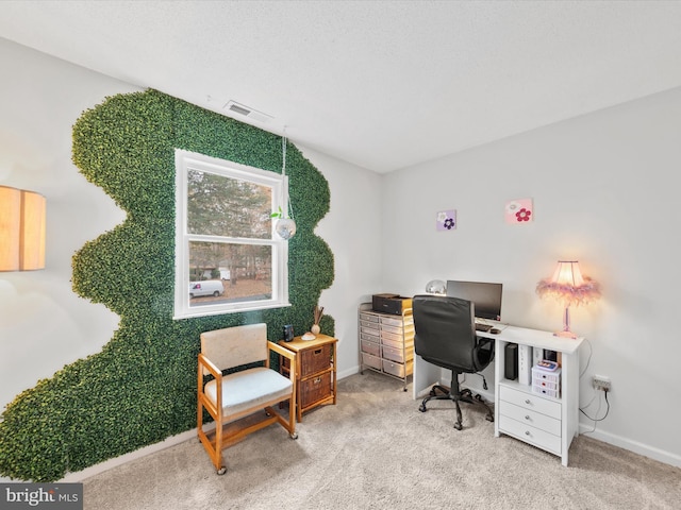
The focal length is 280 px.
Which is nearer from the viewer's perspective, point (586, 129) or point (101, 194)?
point (101, 194)

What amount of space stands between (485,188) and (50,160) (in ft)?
11.5

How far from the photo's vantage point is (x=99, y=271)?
1843mm

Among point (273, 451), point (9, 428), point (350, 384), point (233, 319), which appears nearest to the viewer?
point (9, 428)

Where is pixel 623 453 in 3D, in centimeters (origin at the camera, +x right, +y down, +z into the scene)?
(210, 147, 210)

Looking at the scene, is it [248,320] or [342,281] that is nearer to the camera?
[248,320]

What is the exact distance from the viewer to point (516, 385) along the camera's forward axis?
7.44 ft

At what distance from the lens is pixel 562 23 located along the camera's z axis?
1468 mm

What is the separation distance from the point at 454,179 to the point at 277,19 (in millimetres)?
2422

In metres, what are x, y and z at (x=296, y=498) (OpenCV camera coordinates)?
(-0.26, 1.45, 1.67)

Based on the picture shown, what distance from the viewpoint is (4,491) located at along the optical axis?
1557mm

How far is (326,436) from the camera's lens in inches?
89.5

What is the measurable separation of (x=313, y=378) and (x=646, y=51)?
328cm

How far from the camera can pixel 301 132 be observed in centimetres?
273

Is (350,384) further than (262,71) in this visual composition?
Yes

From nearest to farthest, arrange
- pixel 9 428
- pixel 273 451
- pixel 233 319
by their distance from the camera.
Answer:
1. pixel 9 428
2. pixel 273 451
3. pixel 233 319

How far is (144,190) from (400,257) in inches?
112

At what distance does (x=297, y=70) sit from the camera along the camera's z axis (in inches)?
72.3

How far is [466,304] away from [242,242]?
2030 mm

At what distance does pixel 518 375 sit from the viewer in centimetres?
233

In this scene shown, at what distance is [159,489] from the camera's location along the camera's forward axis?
1737 millimetres

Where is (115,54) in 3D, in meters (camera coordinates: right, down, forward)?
(-1.37, -1.22, 1.72)

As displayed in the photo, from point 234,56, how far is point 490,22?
56.7 inches
